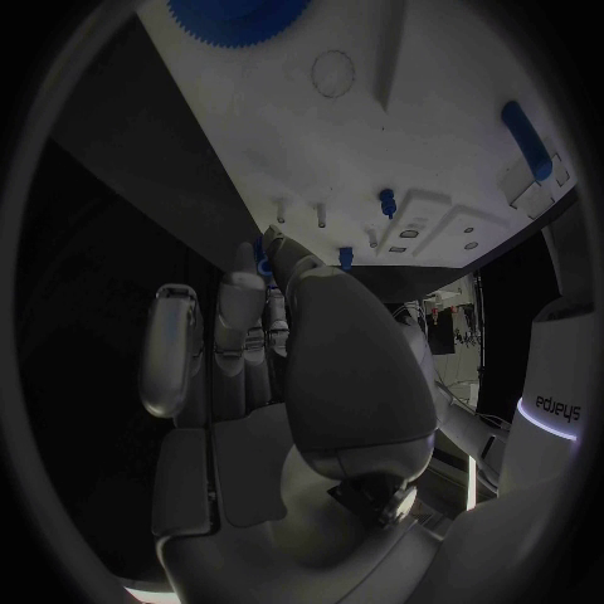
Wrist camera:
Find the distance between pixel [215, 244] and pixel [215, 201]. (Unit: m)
About 0.087 metres apart.

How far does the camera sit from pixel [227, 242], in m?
The depth is 0.221 metres.

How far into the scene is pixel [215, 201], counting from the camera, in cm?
Maybe 14.7 centimetres.

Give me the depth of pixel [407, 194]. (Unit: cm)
About 12.7 centimetres.

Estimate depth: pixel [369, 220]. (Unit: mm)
I'd say 173 millimetres.

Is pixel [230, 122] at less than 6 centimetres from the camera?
no

